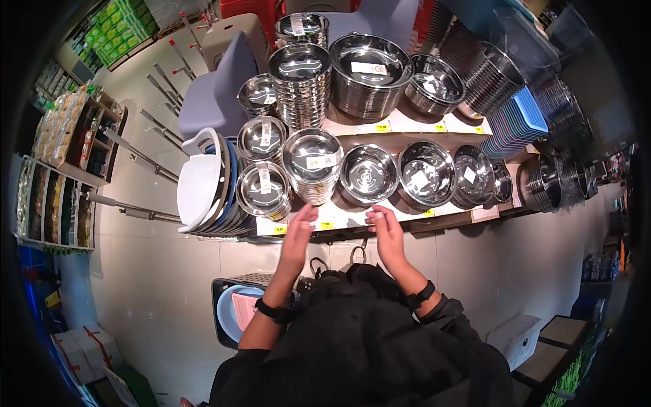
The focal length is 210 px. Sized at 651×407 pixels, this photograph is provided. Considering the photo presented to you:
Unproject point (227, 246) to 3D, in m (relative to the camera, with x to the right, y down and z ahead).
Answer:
(-0.679, 0.312, 1.295)

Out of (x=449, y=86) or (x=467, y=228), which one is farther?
(x=467, y=228)

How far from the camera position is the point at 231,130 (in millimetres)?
628

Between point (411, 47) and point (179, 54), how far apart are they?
1.213m

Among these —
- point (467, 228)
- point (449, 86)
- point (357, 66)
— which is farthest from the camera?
point (467, 228)

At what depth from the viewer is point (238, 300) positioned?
32.90 inches

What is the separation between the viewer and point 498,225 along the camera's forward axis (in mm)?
1303

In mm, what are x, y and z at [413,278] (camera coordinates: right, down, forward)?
(175, 157, 371)

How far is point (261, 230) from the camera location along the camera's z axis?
0.593 meters

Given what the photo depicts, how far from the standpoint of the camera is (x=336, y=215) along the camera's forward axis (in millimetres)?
602

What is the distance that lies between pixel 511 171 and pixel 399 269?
0.772m

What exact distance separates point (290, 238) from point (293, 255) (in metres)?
0.032

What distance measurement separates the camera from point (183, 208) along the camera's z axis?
68.9cm

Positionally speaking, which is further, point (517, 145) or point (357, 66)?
point (517, 145)

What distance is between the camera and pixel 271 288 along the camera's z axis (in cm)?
35.6

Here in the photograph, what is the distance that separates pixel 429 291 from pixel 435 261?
116.3cm

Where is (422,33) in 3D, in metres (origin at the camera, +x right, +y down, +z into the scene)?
(0.470, -0.819, 0.685)

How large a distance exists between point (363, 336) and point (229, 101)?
0.707m

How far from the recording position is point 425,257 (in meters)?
1.331

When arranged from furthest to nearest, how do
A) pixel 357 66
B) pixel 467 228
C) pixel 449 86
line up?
pixel 467 228
pixel 449 86
pixel 357 66

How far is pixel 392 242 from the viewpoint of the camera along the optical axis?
39.4cm

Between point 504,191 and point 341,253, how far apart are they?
1031mm
